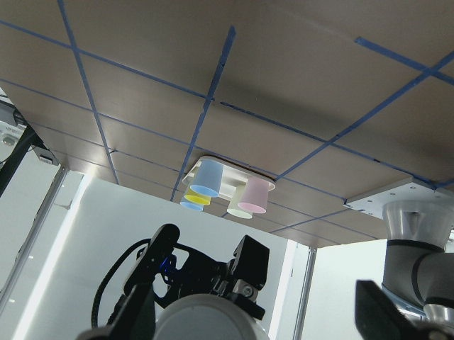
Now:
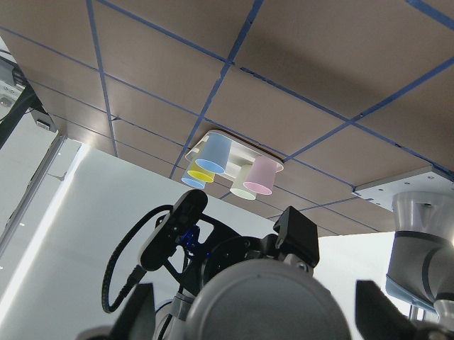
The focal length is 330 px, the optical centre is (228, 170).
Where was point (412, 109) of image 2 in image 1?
[382, 129]
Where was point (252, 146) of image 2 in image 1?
[243, 169]
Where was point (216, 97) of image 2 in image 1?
[203, 128]
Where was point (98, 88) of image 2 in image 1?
[94, 125]
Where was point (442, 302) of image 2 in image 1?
[430, 306]
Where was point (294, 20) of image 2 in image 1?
[261, 61]
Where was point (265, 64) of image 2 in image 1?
[242, 98]
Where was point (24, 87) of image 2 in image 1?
[25, 126]
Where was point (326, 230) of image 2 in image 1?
[328, 240]
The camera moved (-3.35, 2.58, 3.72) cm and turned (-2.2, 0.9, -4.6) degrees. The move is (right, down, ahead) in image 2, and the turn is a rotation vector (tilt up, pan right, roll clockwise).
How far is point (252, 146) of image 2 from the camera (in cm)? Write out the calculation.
Same point in image 1: (243, 169)
Lens distortion: small
Without the rotation = (243, 169) rotated by (2.2, -0.9, 4.6) degrees = (238, 157)
Parallax in x = 238 − 252 = -14 px
Pixels from centre = 238 − 228 = 10 px
Depth = (focal length × move right − pixels from centre × move ahead) ÷ parallax = (330 × (-3.35) − 10 × 3.72) ÷ (-14) = (-1105.5 − 37.2) ÷ (-14) = -1142.7 ÷ (-14) = 81.6 cm
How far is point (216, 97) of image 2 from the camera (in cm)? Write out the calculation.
Same point in image 1: (203, 128)
Lens distortion: small
Without the rotation = (203, 128) rotated by (2.2, -0.9, 4.6) degrees = (202, 113)
Parallax in y = 113 − 97 = 16 px
Pixels from centre = 113 − 170 = -57 px
Depth = (focal length × move down − pixels from centre × move ahead) ÷ parallax = (330 × 2.58 − (-57) × 3.72) ÷ 16 = (851.4 − (-212.04)) ÷ 16 = 1063.44 ÷ 16 = 66.5 cm
